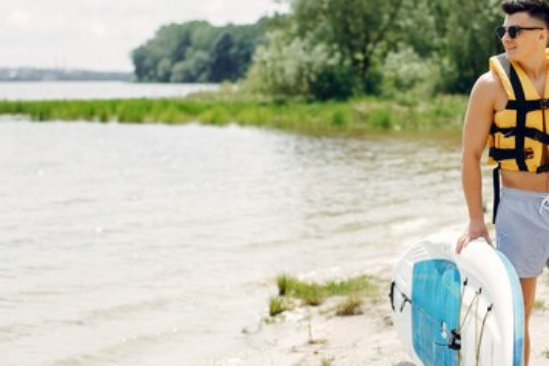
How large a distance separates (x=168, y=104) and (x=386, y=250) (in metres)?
37.1

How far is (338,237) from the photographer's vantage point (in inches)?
550

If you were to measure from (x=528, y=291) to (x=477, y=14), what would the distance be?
142 feet

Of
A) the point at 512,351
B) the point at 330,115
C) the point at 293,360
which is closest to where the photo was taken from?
the point at 512,351

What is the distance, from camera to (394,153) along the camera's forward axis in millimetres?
26306

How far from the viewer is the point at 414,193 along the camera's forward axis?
58.3ft

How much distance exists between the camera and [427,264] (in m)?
5.62

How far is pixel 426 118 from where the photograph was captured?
121 ft

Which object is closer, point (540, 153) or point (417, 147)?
point (540, 153)

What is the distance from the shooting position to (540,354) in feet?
19.7

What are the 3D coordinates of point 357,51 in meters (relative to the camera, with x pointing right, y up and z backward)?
(4.52, 7.19, -52.55)

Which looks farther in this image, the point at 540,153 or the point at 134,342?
the point at 134,342

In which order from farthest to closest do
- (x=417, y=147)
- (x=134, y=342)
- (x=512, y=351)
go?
(x=417, y=147) > (x=134, y=342) > (x=512, y=351)

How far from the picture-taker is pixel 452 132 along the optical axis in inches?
1317

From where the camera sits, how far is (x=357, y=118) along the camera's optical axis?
39725mm

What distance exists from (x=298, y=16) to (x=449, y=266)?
4766 centimetres

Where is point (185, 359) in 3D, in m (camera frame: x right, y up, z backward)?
(-0.75, -1.49, -8.27)

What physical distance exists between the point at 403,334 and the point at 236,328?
10.2ft

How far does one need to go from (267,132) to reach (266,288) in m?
28.0

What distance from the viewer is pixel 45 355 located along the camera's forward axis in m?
8.59

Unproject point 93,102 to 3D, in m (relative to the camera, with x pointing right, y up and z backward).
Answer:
(-9.38, 4.17, -50.89)

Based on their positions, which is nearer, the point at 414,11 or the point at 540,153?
the point at 540,153

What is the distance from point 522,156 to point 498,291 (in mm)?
626
